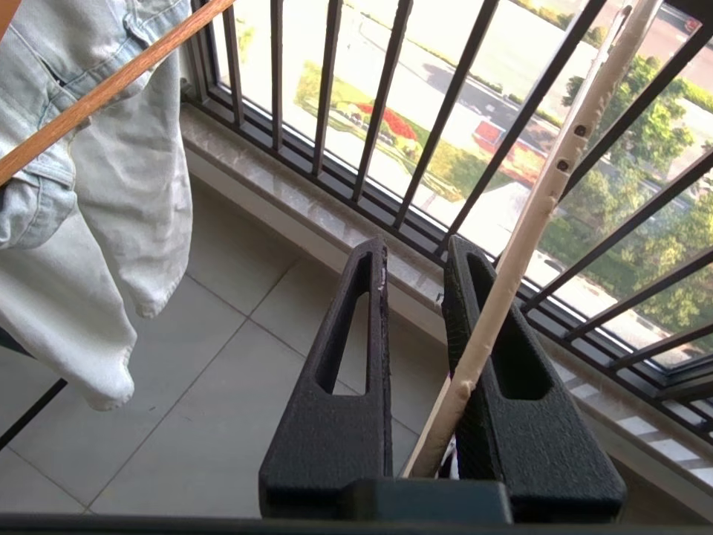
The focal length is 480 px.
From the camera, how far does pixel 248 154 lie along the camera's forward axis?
133.6cm

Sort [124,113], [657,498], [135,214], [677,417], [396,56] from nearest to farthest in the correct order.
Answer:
[124,113] → [135,214] → [396,56] → [677,417] → [657,498]

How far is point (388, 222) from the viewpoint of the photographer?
4.066ft

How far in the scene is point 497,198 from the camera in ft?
3.288

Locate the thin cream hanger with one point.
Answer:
(535, 215)

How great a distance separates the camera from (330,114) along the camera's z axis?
3.644ft

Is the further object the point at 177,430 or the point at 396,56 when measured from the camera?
the point at 177,430

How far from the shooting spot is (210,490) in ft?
4.064

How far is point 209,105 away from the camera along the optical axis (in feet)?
4.343

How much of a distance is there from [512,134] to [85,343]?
77.4 centimetres

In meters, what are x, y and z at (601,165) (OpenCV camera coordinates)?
(0.403, -0.169, 0.788)

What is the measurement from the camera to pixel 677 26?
0.578m

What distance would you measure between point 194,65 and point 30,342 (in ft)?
2.707

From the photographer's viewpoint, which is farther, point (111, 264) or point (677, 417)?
point (677, 417)

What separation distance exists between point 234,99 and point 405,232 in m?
0.536

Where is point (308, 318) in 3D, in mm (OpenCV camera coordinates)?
(-142, 151, 1453)

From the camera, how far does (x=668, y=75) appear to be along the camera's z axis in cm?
61.7

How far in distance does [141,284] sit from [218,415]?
1.836 feet
